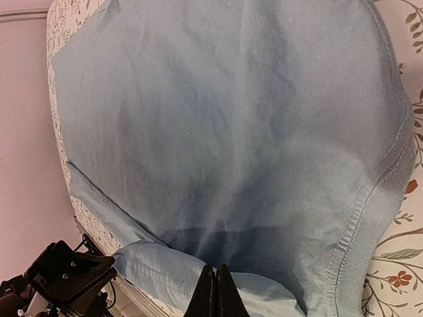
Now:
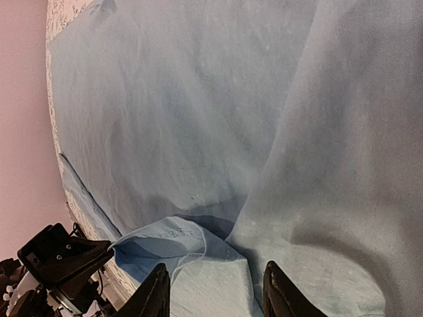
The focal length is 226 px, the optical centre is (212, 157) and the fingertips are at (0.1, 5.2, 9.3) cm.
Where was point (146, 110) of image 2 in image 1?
[150, 78]
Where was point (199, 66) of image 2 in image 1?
[188, 27]
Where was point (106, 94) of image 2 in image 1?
[114, 80]
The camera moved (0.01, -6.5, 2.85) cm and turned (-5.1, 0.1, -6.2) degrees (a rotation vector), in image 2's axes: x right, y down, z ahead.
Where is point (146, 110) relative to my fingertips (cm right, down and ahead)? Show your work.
In image 1: (150, 78)
Lens distortion: too large to triangulate
Estimated depth ≈ 16.5 cm
Right of the camera ≈ -5.1 cm
Down from the camera ≈ -3.6 cm
Offset = (right, down, depth) − fingertips = (-5.1, -3.6, 16.5) − (0.1, 5.2, 9.3) = (-5.2, -8.8, 7.2) cm
Would closing now pinch that exact spot? no
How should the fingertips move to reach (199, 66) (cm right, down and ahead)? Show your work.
In image 1: (188, 27)
Lens distortion: too large to triangulate
Estimated depth ≈ 11.8 cm
Right of the camera ≈ -0.7 cm
Down from the camera ≈ -5.0 cm
Offset = (right, down, depth) − fingertips = (-0.7, -5.0, 11.8) − (0.1, 5.2, 9.3) = (-0.8, -10.2, 2.5) cm
Would closing now pinch that exact spot? no
